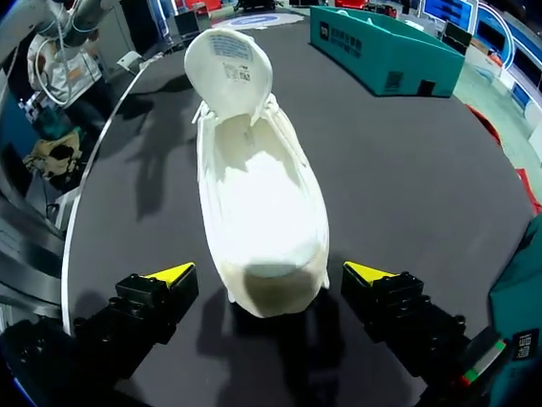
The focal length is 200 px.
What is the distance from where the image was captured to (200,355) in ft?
0.492

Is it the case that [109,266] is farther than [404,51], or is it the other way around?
[404,51]

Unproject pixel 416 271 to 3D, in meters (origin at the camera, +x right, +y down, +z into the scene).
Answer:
(0.157, 0.076, 0.169)

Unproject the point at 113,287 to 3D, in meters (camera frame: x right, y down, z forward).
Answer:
(-0.203, 0.111, 0.186)

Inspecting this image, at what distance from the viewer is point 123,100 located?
442mm

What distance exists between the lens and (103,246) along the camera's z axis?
21.5 cm

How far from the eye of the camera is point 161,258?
20.3 centimetres

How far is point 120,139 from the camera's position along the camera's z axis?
1.090ft

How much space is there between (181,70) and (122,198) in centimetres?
45.1

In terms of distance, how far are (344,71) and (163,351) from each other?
592mm

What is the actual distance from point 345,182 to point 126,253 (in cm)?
29.1

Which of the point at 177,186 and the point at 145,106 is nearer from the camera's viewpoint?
the point at 177,186

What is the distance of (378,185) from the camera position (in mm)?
223

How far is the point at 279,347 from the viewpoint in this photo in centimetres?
15.2

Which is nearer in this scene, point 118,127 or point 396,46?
point 396,46

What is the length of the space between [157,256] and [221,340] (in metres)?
0.118

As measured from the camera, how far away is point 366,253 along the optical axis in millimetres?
187

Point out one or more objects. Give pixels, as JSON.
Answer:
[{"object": "shoe", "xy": [261, 204]}]
